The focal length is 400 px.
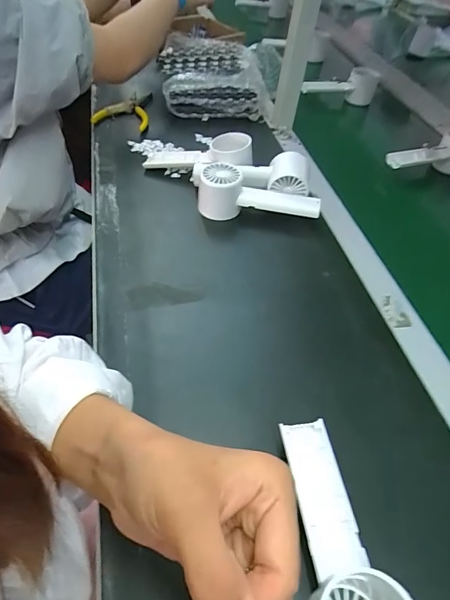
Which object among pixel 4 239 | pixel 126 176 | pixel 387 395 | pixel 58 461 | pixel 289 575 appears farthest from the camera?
pixel 4 239

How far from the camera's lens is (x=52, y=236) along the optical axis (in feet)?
2.491

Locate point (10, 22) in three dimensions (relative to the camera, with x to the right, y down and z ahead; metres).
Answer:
(-0.258, -0.333, 0.482)

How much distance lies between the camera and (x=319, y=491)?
29.1cm

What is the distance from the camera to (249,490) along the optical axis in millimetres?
174

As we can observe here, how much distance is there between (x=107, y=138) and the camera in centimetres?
66.9

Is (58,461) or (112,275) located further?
(112,275)

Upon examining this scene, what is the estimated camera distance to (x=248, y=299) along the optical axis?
445mm

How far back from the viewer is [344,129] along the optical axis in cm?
88.9

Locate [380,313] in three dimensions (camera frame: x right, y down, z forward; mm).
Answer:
(171, 15, 441)

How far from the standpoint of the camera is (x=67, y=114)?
0.752 meters

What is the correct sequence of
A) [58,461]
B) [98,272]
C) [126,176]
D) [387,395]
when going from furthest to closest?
[126,176]
[98,272]
[387,395]
[58,461]

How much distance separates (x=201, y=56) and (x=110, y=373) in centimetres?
64.3

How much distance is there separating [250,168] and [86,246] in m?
0.409

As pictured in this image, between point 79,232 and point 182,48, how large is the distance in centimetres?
40.9

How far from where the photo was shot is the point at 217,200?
516 millimetres

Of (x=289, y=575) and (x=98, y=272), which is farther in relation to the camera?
(x=98, y=272)

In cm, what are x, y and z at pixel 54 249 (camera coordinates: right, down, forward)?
(-32.1, -9.6, 75.8)

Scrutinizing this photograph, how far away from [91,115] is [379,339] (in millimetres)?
593

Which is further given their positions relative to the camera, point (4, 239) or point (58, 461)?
point (4, 239)

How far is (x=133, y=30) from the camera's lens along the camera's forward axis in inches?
34.07

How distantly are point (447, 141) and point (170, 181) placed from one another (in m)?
0.444

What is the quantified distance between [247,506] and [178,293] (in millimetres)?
290
